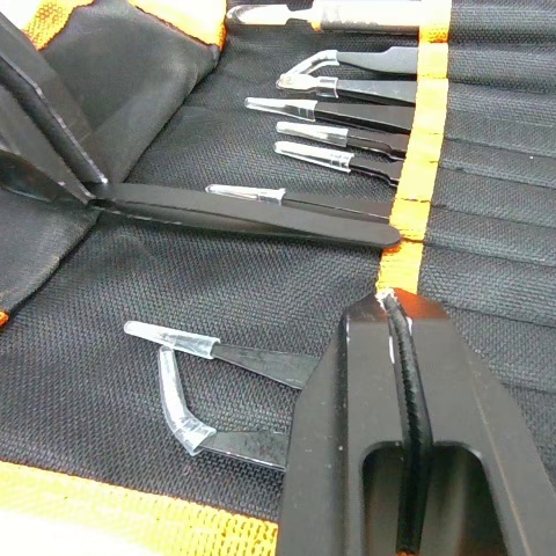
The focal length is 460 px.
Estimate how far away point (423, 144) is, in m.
0.135
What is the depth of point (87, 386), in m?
0.094
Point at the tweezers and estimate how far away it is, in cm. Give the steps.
Location: (381, 118)
Endpoints: (252, 109), (413, 120)
Size in pixels = √((413 − 252)² + (120 − 109)²) = 161 px
True size ≈ 5.4 cm
Distance from the camera = focal length × true size / size in pixels = 460 × 5.4 / 161 = 15.4 cm
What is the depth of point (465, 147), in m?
0.134
